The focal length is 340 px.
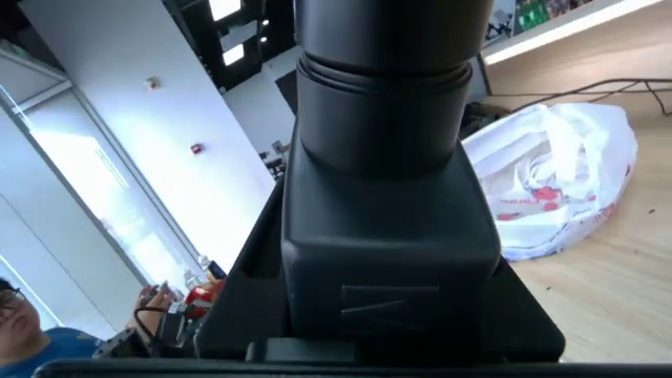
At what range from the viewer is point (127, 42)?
2.81m

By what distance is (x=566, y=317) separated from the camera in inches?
11.42

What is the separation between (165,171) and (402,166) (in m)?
3.31

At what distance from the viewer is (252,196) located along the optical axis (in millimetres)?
3212

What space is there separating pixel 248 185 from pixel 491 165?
2814 mm

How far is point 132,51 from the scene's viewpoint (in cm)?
283.2

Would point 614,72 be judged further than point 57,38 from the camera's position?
No

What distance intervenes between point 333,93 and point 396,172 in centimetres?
2.0

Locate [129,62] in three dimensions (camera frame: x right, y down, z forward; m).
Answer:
(-1.714, -1.029, 2.837)

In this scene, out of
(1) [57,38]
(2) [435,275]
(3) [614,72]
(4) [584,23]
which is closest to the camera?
(2) [435,275]

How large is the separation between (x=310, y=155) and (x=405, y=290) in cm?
3.3

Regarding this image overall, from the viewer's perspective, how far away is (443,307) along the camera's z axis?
0.07 metres

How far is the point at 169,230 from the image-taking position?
9.901 ft

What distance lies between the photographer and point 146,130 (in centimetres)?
293.9

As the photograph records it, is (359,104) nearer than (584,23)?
Yes

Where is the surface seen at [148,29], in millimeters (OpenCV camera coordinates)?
(-1555, -1298, 2835)

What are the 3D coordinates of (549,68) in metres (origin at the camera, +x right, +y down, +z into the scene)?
(0.441, -0.243, 0.707)

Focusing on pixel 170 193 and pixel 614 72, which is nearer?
pixel 614 72

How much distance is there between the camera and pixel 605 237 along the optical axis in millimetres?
348

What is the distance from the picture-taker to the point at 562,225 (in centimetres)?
35.0

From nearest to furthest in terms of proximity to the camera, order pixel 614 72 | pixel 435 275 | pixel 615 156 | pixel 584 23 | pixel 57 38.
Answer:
pixel 435 275, pixel 615 156, pixel 584 23, pixel 614 72, pixel 57 38

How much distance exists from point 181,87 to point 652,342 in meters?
3.27

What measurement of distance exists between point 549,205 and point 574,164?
6.3cm
